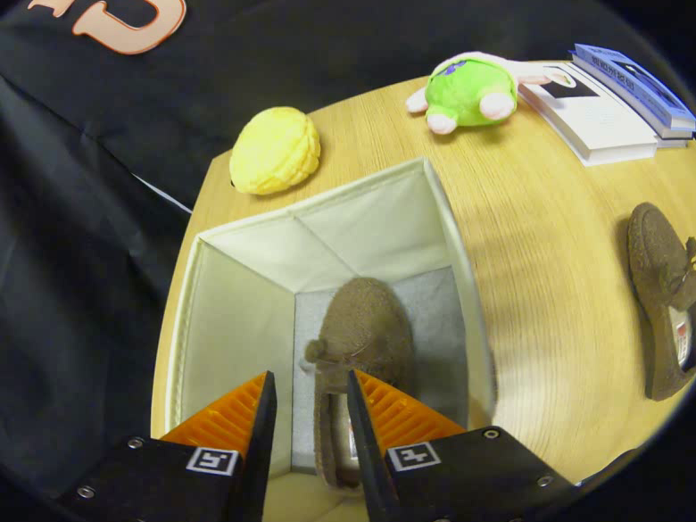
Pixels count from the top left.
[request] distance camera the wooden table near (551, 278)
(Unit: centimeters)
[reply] roughly 24.6 centimeters
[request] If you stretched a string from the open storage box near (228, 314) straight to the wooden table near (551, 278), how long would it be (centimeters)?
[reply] roughly 31.3 centimeters
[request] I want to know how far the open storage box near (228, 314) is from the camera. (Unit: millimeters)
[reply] roughly 236 millimeters
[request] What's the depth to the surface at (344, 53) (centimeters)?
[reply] roughly 48.3 centimeters
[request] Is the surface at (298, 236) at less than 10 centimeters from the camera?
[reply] nope
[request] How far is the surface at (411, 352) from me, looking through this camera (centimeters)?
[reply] roughly 27.4 centimeters
